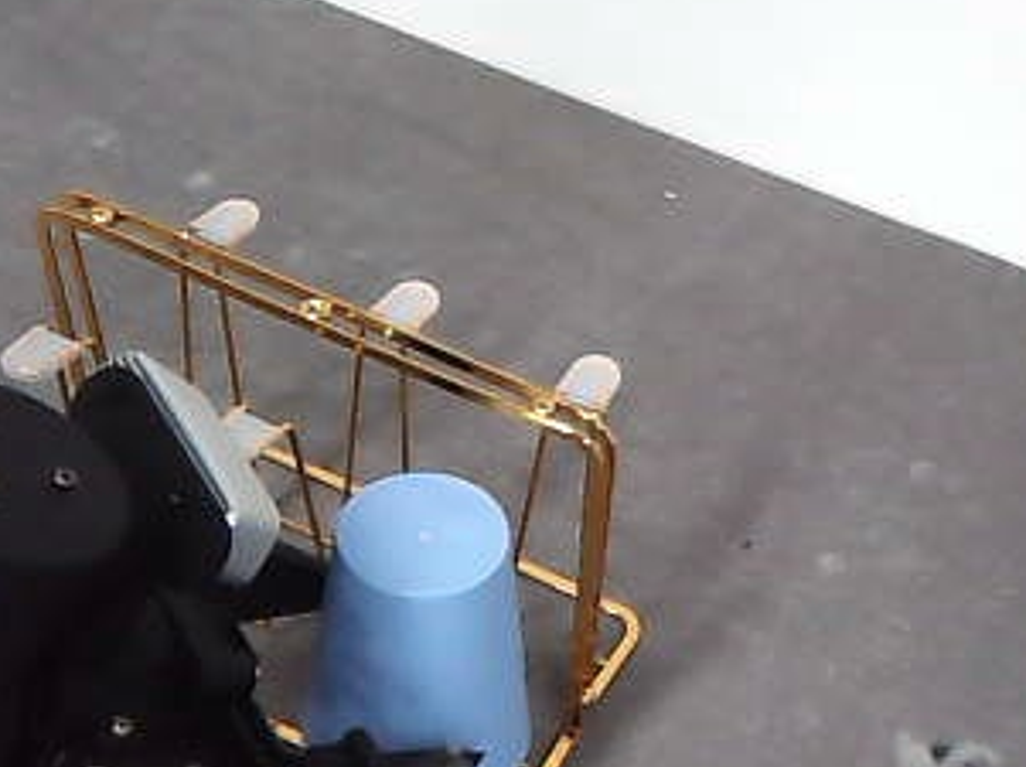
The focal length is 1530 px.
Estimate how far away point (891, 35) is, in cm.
84.1
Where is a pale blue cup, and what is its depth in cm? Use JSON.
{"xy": [424, 645], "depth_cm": 49.2}
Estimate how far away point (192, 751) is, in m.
0.419
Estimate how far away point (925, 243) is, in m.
0.893
